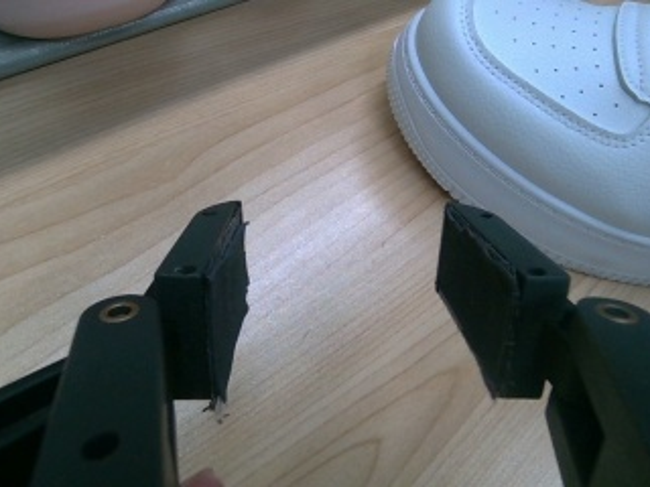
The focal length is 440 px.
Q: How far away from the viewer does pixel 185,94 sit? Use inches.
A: approx. 7.6 inches
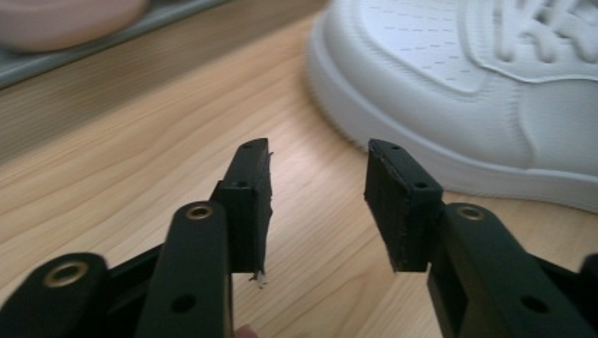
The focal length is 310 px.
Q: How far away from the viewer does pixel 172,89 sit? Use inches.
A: approx. 7.2 inches
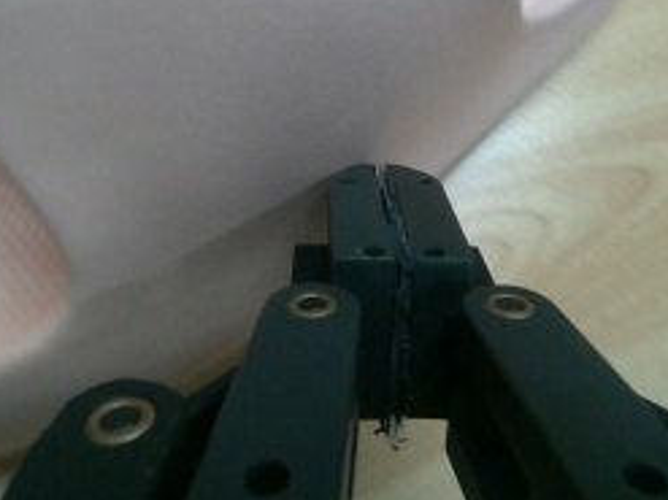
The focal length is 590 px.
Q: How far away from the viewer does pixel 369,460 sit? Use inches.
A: approx. 4.8 inches
